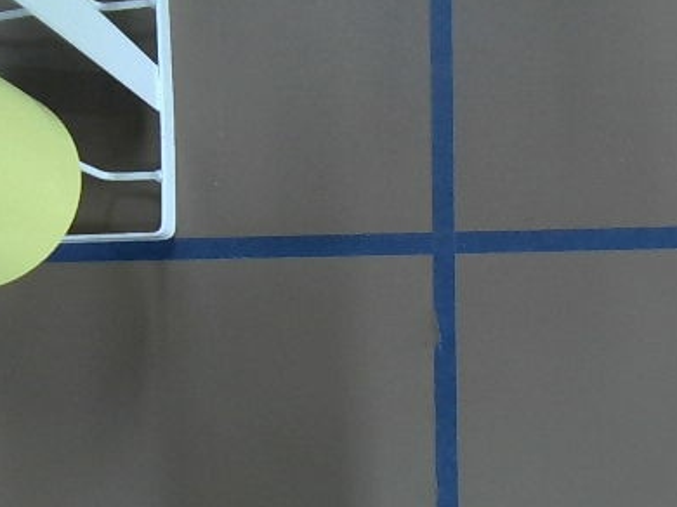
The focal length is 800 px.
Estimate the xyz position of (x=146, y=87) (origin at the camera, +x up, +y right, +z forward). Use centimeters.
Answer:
(7.0, -8.1, 35.5)

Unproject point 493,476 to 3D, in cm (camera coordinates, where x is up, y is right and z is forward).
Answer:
(-9.8, 6.8, 34.3)

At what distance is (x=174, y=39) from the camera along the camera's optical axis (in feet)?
1.243

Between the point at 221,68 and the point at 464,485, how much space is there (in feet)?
0.709

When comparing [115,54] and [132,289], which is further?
[132,289]

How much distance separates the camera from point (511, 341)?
1.138 ft

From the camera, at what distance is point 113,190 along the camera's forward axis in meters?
0.373

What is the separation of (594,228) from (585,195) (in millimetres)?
15

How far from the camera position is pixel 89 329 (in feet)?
1.222

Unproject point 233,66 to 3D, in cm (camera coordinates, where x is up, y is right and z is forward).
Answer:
(8.4, -4.7, 37.4)

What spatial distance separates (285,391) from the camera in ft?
1.175

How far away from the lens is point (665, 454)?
33.4 cm

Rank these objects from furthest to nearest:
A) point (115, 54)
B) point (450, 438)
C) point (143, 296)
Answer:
point (143, 296), point (450, 438), point (115, 54)

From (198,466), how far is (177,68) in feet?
0.588

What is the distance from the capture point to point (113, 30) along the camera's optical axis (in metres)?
0.313

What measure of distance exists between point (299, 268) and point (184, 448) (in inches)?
3.75

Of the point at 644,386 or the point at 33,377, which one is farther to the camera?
the point at 33,377

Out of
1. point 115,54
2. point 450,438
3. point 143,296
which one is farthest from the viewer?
point 143,296

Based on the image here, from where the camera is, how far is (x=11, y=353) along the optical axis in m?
0.376

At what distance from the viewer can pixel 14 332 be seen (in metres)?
0.377

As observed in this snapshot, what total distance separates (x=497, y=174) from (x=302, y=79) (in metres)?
0.098

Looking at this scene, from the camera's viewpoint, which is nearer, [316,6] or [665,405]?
[665,405]

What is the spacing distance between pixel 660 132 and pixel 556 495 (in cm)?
16.6
